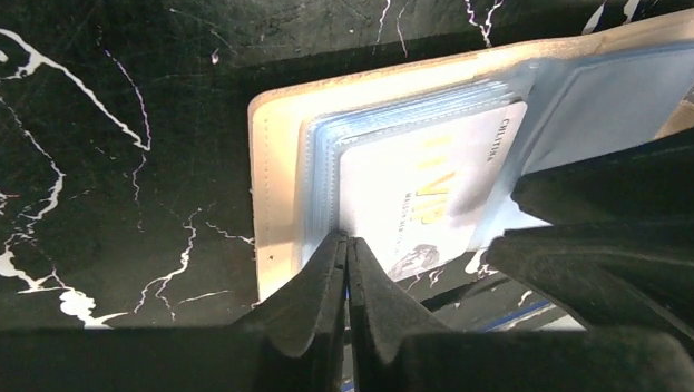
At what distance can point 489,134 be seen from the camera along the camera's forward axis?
13.3cm

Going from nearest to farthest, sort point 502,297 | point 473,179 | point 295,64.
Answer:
point 295,64 < point 473,179 < point 502,297

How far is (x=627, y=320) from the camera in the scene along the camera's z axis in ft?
0.45

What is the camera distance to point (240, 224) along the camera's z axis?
5.58 inches

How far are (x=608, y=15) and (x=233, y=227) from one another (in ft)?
0.42

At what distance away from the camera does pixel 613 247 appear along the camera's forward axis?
122 mm

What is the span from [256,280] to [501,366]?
0.473 feet

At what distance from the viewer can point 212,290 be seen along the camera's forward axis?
0.16 metres

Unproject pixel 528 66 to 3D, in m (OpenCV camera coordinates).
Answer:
(0.049, -0.035, 0.128)

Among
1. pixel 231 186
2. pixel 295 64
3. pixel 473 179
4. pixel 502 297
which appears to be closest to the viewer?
pixel 295 64

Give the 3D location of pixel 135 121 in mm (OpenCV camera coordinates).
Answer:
(-45, -16, 102)

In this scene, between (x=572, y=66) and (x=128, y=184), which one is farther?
(x=572, y=66)

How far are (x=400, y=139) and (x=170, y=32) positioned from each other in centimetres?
5.8

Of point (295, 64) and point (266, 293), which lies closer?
point (295, 64)

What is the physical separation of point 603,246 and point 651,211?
2.9 cm

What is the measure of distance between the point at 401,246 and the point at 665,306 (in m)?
0.08

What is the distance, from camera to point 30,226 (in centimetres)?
11.1

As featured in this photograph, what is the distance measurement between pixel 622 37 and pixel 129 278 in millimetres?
160

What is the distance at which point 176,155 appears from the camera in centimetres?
11.3

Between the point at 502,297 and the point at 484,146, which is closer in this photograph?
the point at 484,146

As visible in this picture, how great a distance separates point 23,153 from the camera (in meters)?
0.10

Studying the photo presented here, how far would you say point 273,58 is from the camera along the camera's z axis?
4.08 inches

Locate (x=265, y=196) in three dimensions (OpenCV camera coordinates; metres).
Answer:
(-0.022, 0.000, 0.128)
